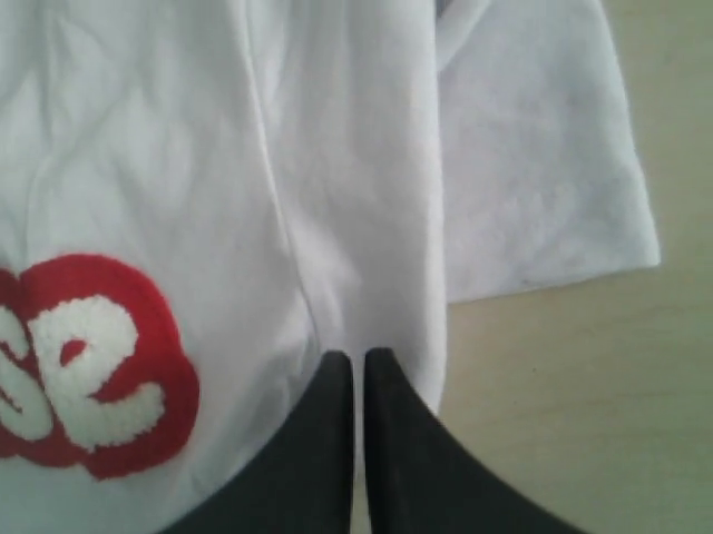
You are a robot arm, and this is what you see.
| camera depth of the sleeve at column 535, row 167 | 129 millimetres |
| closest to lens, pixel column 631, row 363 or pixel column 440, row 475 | pixel column 440, row 475 |
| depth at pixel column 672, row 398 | 124 millimetres |
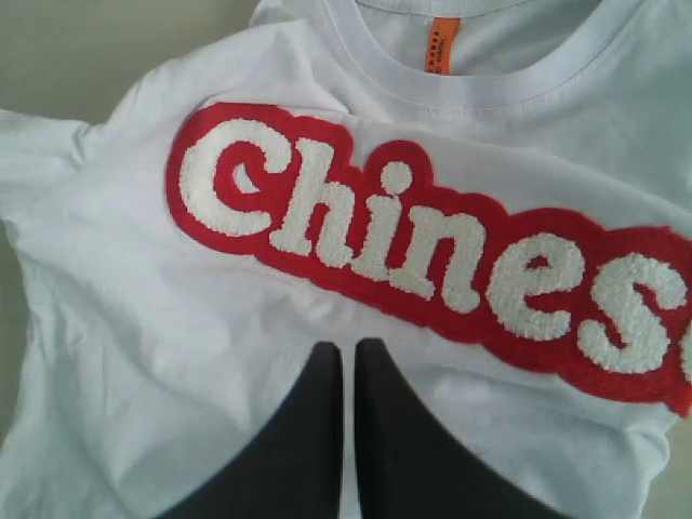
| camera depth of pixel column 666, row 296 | 205 millimetres |
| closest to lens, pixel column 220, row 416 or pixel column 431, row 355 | pixel column 431, row 355 |
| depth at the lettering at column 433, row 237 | 259 millimetres |
